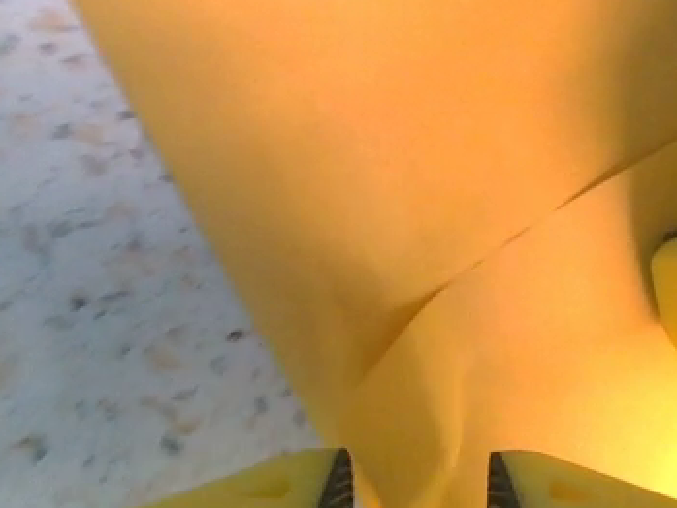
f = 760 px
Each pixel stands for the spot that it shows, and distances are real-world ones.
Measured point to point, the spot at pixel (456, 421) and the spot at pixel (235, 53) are 6.0 cm apart.
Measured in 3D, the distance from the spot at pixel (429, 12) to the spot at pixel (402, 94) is 1.2 cm.
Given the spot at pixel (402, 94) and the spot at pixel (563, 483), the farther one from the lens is the spot at pixel (402, 94).
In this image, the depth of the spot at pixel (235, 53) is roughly 9.8 cm.
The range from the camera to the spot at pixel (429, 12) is 9.9 cm.
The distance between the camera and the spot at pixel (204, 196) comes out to 10.0 cm.
